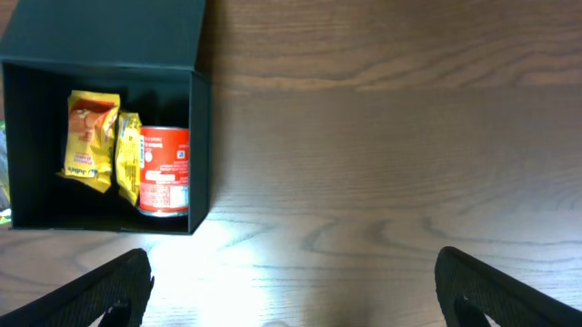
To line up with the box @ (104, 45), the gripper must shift left.
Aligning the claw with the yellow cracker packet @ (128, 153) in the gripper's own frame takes 0.193 m to the left and 0.065 m down.
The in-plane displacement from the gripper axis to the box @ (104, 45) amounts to 0.192 m to the left and 0.055 m up.
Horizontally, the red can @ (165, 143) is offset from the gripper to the left.
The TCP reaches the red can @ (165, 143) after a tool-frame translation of 0.139 m to the left, 0.047 m down and 0.235 m forward.
